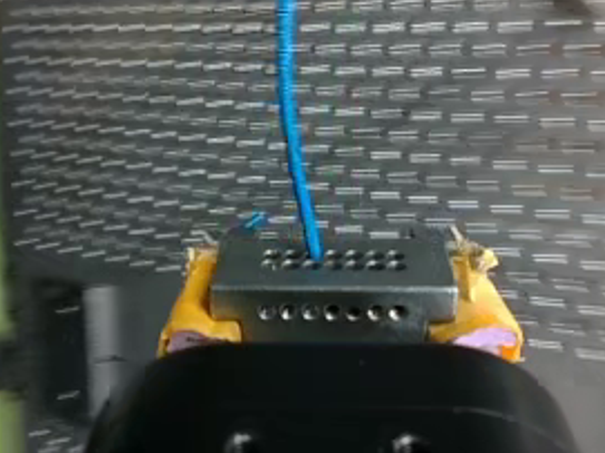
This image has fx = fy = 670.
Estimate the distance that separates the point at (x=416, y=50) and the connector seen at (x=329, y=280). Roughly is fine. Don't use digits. Twenty-three centimetres
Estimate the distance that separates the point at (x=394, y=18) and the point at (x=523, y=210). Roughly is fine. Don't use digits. Eleven centimetres
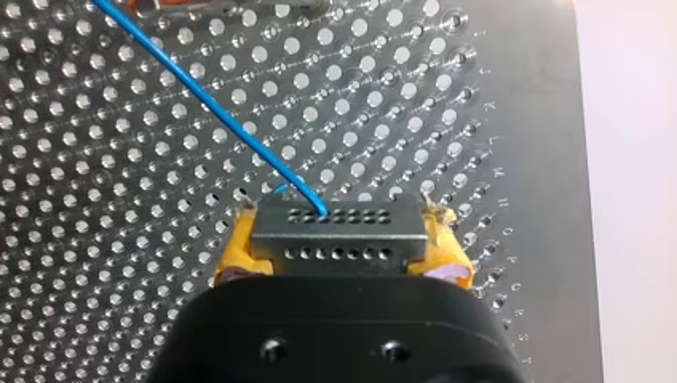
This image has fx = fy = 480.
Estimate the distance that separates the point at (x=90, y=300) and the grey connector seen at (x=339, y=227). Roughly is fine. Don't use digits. Thirty-two centimetres
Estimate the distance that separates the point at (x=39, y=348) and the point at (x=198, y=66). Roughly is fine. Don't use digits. Twenty-eight centimetres
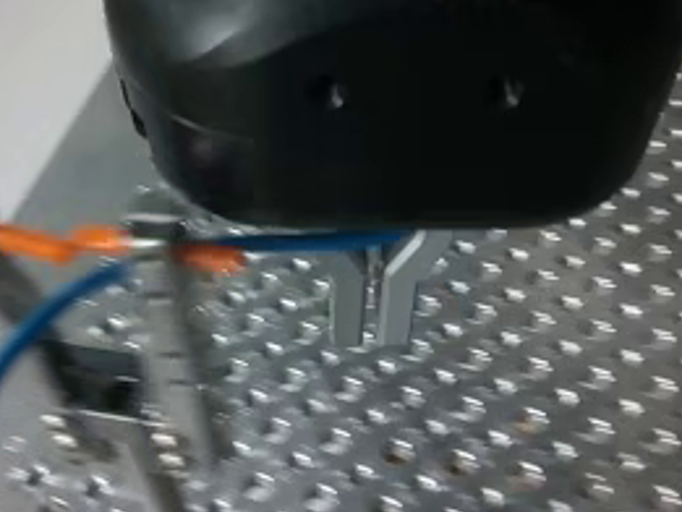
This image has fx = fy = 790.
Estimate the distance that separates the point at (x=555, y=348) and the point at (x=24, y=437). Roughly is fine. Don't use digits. Eighteen centimetres
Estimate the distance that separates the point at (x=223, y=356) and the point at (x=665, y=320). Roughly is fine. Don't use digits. Sixteen centimetres
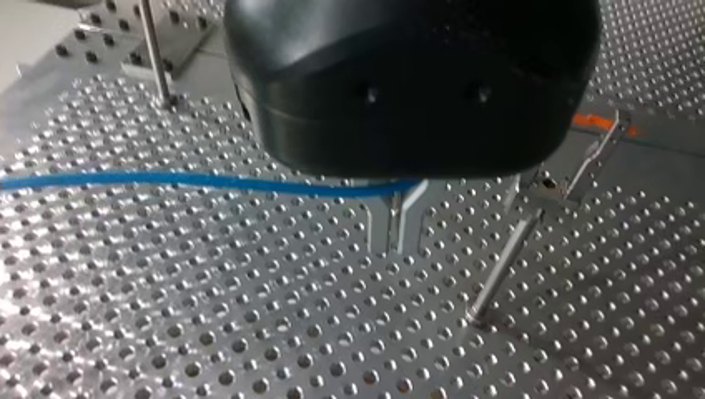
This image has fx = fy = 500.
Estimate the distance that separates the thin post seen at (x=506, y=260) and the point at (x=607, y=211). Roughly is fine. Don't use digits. Seventeen centimetres
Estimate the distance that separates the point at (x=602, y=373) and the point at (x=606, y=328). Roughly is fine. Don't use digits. Three centimetres
